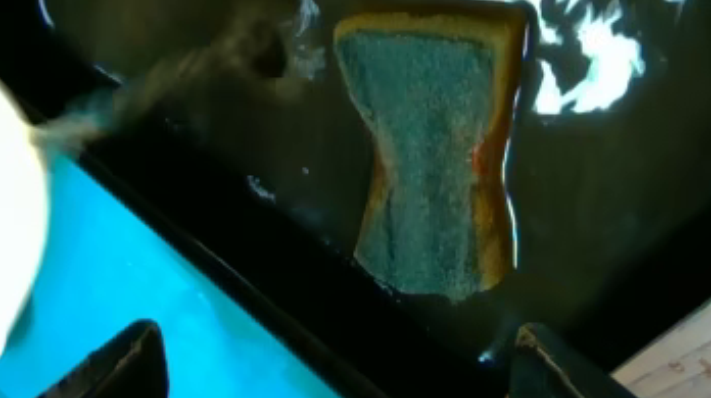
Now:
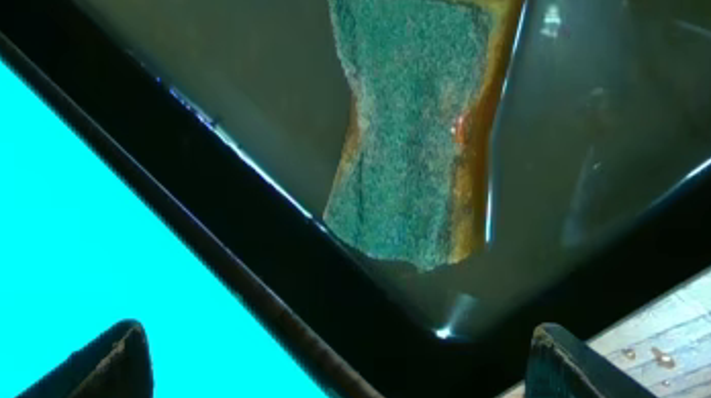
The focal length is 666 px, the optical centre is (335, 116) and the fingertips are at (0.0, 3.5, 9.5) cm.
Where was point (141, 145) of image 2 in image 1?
[181, 208]
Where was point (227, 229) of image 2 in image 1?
[268, 280]
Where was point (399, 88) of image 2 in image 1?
[412, 127]
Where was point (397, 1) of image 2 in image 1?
[401, 43]
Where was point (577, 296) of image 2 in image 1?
[614, 314]
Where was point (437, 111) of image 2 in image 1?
[451, 145]
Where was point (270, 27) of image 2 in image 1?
[287, 80]
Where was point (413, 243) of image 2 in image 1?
[443, 275]
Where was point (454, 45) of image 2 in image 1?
[461, 81]
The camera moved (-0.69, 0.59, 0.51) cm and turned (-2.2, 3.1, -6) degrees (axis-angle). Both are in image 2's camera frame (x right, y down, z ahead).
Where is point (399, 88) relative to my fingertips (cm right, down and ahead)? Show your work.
Same point in image 1: (412, 127)
Lens distortion: small
With the camera's turn undone = (412, 127) rotated by (2.2, -3.1, 6) degrees = (376, 108)
Parallax in x = 376 - 399 = -23 px
Pixels from centre = 376 - 335 = 41 px
Depth = (focal length * move right - pixels from centre * move ahead) / parallax = (666 * (-0.69) - 41 * 0.51) / (-23) = (-459.54 - 20.91) / (-23) = -480.45 / (-23) = 20.9 cm
Right of the camera = (x - centre x) * depth / focal length = (399 - 335) * 20.9 / 666 = 2.0 cm
Down from the camera = (y - centre y) * depth / focal length = (88 - 116) * 20.9 / 666 = -0.9 cm
From the fingertips = (right, down, depth) - fingertips = (2.0, -0.9, 20.9) - (0.0, 3.5, 9.5) = (2.0, -4.4, 11.4) cm
Is that point where the fingertips would close? no
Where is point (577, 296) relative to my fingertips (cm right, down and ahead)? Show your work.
Same point in image 1: (614, 314)
Lens distortion: small
With the camera's turn undone = (614, 314) rotated by (2.2, -3.1, 6) degrees = (550, 308)
Parallax in x = 550 - 577 = -27 px
Pixels from centre = 550 - 335 = 215 px
Depth = (focal length * move right - pixels from centre * move ahead) / parallax = (666 * (-0.69) - 215 * 0.51) / (-27) = (-459.54 - 109.65) / (-27) = -569.19 / (-27) = 21.1 cm
Right of the camera = (x - centre x) * depth / focal length = (577 - 335) * 21.1 / 666 = 7.7 cm
Down from the camera = (y - centre y) * depth / focal length = (296 - 116) * 21.1 / 666 = 5.7 cm
From the fingertips = (right, down, depth) - fingertips = (7.7, 5.7, 21.1) - (0.0, 3.5, 9.5) = (7.7, 2.2, 11.6) cm
Is that point where the fingertips would close? no
